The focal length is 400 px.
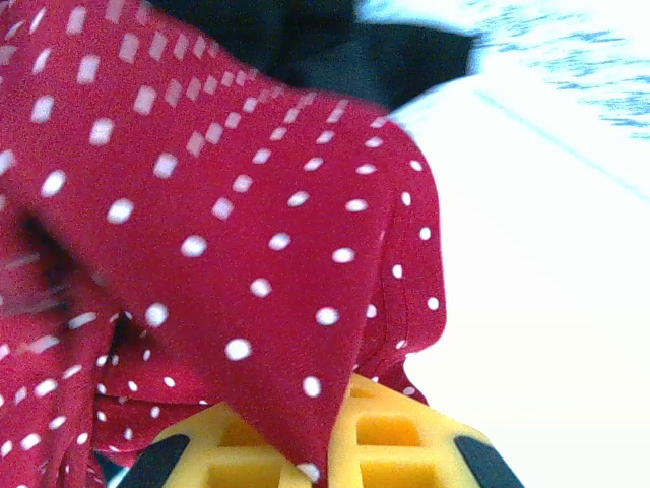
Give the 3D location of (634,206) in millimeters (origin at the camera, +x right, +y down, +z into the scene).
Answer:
(303, -39, 378)

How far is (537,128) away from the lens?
1.188ft

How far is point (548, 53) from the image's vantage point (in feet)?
0.99

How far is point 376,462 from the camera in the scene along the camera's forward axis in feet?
0.19

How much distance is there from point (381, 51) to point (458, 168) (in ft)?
0.50

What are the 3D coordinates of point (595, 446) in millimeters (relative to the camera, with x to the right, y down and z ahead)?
(241, 173, 344)

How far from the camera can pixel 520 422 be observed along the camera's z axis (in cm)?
33.1

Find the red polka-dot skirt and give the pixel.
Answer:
(254, 203)

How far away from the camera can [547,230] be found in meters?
0.36

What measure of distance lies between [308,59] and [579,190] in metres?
0.30

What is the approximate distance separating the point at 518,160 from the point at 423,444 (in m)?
0.35

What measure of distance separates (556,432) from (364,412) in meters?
0.35

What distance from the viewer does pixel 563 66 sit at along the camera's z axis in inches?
12.00

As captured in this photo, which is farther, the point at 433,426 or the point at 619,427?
the point at 619,427

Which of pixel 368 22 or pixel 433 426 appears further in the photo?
pixel 368 22

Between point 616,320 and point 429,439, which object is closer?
point 429,439

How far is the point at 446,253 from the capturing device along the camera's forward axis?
0.33 metres

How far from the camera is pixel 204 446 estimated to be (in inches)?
2.38
